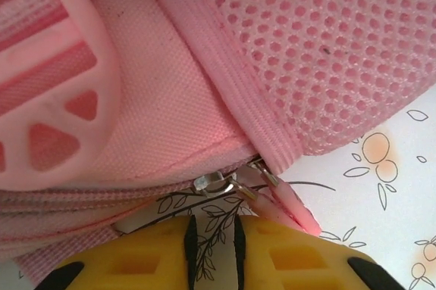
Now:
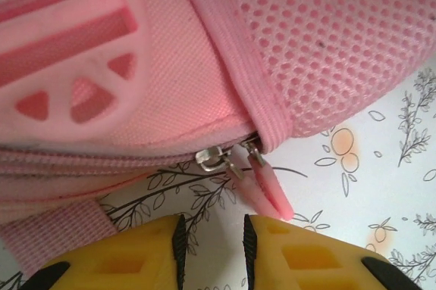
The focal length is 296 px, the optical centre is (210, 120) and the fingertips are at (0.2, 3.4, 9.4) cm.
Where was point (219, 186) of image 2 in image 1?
[234, 205]
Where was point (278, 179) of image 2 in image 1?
[299, 195]
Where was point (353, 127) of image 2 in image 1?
[388, 130]
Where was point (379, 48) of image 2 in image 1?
[401, 47]
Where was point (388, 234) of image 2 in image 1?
out of view
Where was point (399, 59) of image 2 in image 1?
[428, 57]
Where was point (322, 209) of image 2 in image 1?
[356, 225]
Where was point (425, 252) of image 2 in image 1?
out of view
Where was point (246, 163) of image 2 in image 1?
[262, 179]
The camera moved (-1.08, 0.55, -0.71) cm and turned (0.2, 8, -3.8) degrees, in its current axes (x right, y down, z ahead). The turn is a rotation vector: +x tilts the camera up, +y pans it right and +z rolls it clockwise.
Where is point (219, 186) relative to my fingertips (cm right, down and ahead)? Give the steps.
Same point in image 1: (234, 205)
Lens distortion: small
Without the rotation = (234, 205) rotated by (-0.2, -8, 3.8) degrees = (187, 206)
Shift in x = 187 − 219 = -32 px
Pixels from centre = 187 − 210 = -23 px
Depth = (focal length × move right − pixels from centre × move ahead) / shift = (296 × (-1.08) − (-23) × (-0.71)) / (-32) = (-319.68 − 16.33) / (-32) = -336.01 / (-32) = 10.5 cm
Right of the camera = (x − centre x) × depth / focal length = (219 − 210) × 10.5 / 296 = 0.3 cm
Down from the camera = (y − centre y) × depth / focal length = (186 − 120) × 10.5 / 296 = 2.3 cm
From the fingertips = (right, down, depth) − fingertips = (0.3, 2.3, 10.5) − (0.2, 3.4, 9.4) = (0.1, -1.1, 1.1) cm
Between the fingers? maybe
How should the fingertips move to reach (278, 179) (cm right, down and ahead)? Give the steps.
Same point in image 1: (299, 195)
Lens distortion: small
Without the rotation = (299, 195) rotated by (-0.2, -8, 3.8) degrees = (251, 198)
Shift in x = 251 − 278 = -27 px
Pixels from centre = 251 − 210 = 41 px
Depth = (focal length × move right − pixels from centre × move ahead) / shift = (296 × (-1.08) − 41 × (-0.71)) / (-27) = (-319.68 − (-29.11)) / (-27) = -290.57 / (-27) = 10.8 cm
Right of the camera = (x − centre x) × depth / focal length = (278 − 210) × 10.8 / 296 = 2.5 cm
Down from the camera = (y − centre y) × depth / focal length = (179 − 120) × 10.8 / 296 = 2.2 cm
From the fingertips = (right, down, depth) − fingertips = (2.5, 2.2, 10.8) − (0.2, 3.4, 9.4) = (2.3, -1.2, 1.4) cm
Between the fingers? no
